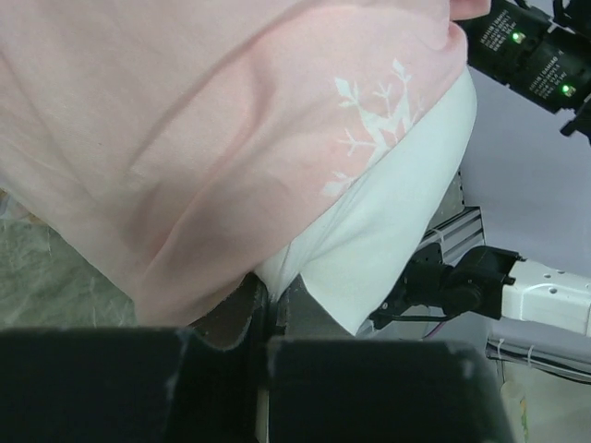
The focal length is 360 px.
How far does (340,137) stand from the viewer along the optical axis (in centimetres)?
11.9

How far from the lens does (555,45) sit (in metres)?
0.29

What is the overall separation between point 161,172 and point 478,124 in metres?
0.71

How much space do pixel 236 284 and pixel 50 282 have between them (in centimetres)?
21.1

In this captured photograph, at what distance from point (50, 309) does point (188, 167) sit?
0.20 metres

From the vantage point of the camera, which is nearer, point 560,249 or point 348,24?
point 348,24

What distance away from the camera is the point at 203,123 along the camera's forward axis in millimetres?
127

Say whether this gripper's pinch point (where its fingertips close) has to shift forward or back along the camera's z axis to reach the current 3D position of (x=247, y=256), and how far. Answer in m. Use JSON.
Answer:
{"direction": "back", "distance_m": 0.033}

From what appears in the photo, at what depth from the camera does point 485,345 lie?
757 millimetres

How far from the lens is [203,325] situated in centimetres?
8.1

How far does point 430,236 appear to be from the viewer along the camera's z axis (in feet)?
1.97

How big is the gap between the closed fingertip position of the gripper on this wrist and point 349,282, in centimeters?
3.1

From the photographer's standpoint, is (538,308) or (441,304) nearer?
(538,308)

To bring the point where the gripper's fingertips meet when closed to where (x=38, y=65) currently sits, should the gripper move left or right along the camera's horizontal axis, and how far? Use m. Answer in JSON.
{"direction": "left", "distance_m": 0.093}

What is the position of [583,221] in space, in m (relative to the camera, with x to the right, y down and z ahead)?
(0.493, -0.005, 0.609)

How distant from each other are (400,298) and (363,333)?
0.08 m

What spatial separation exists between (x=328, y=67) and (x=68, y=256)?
0.795 feet

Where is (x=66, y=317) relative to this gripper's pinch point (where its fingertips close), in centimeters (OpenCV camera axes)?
(-16.2, 5.1, 11.5)

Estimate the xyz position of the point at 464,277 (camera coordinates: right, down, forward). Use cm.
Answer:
(21.2, 6.7, 44.8)

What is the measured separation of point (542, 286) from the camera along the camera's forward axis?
0.40 m

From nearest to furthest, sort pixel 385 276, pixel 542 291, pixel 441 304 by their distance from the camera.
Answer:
1. pixel 385 276
2. pixel 542 291
3. pixel 441 304

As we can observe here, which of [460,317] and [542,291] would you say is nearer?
[542,291]

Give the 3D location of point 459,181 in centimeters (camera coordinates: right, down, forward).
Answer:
(32.3, -8.3, 70.3)

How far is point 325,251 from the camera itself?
13.7cm

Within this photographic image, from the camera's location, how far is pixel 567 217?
2.047 ft

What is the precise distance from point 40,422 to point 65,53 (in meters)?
0.15

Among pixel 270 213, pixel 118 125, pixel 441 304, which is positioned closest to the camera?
pixel 270 213
